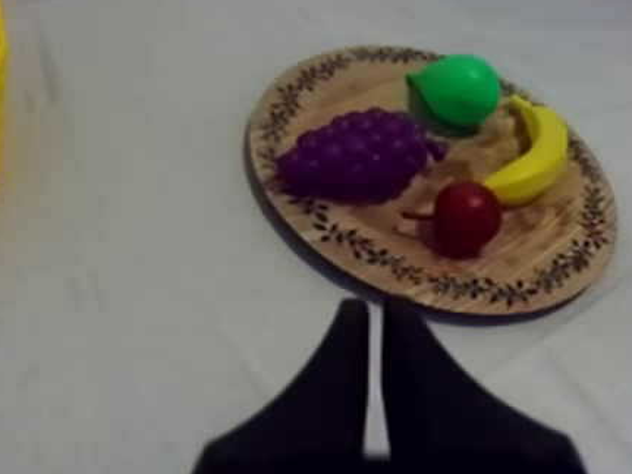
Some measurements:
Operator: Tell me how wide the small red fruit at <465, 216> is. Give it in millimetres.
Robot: 49 mm wide.
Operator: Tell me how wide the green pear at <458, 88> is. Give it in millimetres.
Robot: 73 mm wide.
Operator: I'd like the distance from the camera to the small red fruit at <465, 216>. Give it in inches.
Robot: That's 15 in.
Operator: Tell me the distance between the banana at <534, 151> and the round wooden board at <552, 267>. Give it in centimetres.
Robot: Straight line: 11 cm.
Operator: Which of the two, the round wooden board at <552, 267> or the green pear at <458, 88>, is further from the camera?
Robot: The green pear sits farther back.
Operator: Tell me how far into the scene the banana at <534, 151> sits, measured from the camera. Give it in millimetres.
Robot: Close to 469 mm.
